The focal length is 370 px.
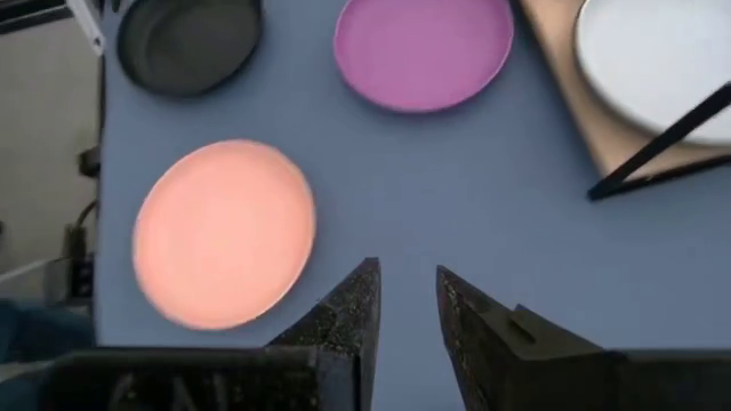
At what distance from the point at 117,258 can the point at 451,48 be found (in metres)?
0.44

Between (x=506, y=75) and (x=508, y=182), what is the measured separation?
0.407 feet

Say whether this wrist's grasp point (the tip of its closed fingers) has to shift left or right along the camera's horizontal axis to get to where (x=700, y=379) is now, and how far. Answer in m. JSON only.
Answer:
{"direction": "right", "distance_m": 0.022}

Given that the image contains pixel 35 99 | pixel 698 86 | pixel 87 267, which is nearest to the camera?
pixel 698 86

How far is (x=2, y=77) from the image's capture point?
164.7 centimetres

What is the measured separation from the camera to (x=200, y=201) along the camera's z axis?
40.5cm

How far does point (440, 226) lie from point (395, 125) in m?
0.12

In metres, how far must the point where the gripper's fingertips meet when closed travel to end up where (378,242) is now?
0.27

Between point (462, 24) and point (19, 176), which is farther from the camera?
point (19, 176)

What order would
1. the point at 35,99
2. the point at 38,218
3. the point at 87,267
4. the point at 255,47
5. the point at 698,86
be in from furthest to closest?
the point at 35,99 > the point at 38,218 > the point at 255,47 > the point at 87,267 > the point at 698,86

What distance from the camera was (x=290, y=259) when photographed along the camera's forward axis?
0.37 meters

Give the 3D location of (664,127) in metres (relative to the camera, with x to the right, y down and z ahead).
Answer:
(0.247, -0.068, 0.306)

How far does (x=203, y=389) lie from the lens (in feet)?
0.12

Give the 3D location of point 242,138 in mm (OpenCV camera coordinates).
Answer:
(-144, -81, 426)

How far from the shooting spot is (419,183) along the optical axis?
38.6 centimetres

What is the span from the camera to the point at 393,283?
0.36m

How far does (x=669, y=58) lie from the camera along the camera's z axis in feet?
1.12

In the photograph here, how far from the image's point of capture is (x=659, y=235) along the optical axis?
34.4 centimetres

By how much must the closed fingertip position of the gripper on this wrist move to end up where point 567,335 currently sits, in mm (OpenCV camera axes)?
(24, 3, -46)

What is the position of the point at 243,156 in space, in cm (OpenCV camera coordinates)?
(-13.4, -5.6, 40.2)

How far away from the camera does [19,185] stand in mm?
1481

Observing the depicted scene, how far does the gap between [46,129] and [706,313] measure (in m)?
2.09

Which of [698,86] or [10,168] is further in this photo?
[10,168]

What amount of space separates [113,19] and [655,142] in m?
0.63

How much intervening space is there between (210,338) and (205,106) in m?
0.27

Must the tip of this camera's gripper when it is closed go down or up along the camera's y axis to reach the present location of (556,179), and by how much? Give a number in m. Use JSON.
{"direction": "up", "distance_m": 0.047}

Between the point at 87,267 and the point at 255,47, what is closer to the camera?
the point at 87,267
